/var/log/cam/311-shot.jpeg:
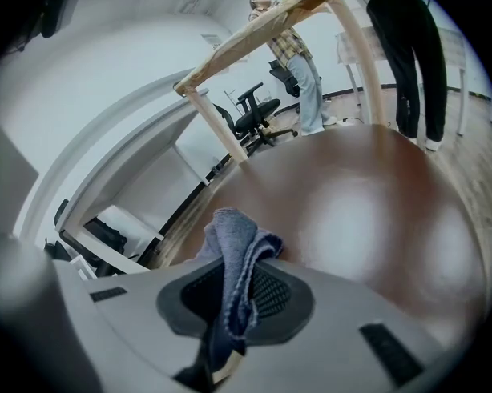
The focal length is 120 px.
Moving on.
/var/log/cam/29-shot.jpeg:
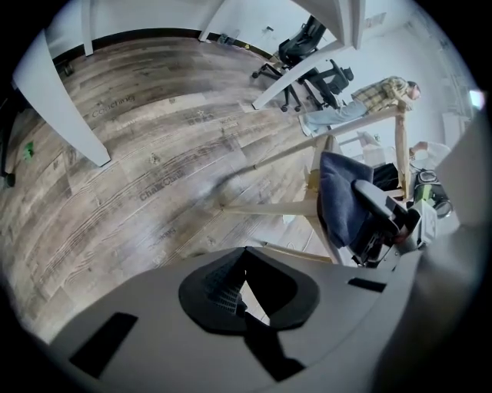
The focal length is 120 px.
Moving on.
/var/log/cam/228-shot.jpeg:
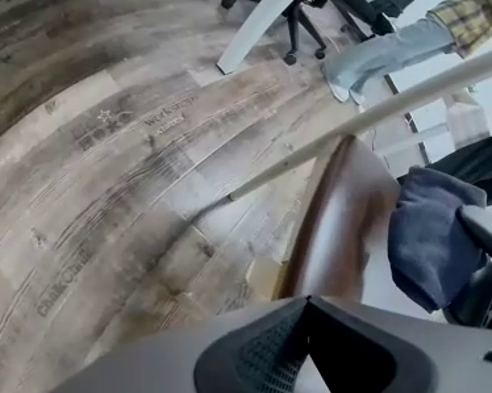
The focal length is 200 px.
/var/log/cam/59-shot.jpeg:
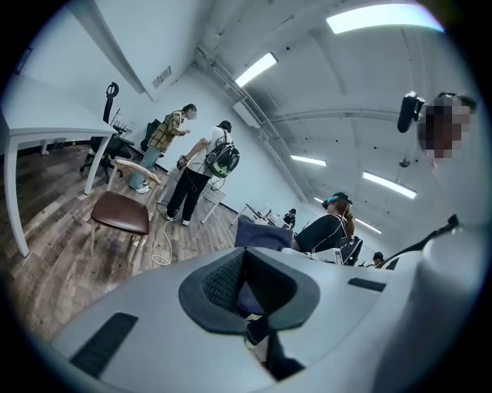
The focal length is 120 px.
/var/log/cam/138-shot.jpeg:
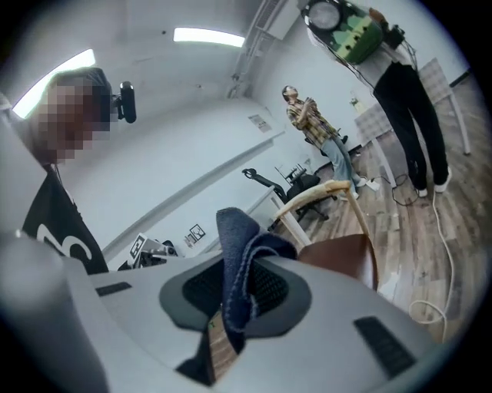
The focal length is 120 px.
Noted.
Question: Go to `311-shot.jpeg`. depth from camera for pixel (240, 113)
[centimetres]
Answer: 150.0 centimetres

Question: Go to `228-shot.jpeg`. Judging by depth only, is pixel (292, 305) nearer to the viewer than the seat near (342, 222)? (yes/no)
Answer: Yes

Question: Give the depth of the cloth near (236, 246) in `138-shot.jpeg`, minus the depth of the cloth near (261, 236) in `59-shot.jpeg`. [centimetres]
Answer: -9.3 centimetres

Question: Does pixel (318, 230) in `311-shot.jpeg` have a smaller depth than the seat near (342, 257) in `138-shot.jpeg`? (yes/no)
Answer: Yes

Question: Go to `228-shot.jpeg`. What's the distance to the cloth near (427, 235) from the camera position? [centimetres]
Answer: 13.1 centimetres

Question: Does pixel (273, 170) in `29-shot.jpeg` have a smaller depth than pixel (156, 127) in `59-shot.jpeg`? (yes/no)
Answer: Yes

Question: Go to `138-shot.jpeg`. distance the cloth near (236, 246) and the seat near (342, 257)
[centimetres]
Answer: 51.7 centimetres

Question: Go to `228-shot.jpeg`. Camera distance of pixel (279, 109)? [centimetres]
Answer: 77.1 centimetres

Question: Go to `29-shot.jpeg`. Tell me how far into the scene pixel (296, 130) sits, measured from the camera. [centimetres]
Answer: 101.9 centimetres

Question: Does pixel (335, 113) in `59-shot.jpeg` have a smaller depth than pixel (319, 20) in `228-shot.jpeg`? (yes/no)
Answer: No

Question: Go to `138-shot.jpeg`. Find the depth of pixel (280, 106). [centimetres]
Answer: 247.0 centimetres

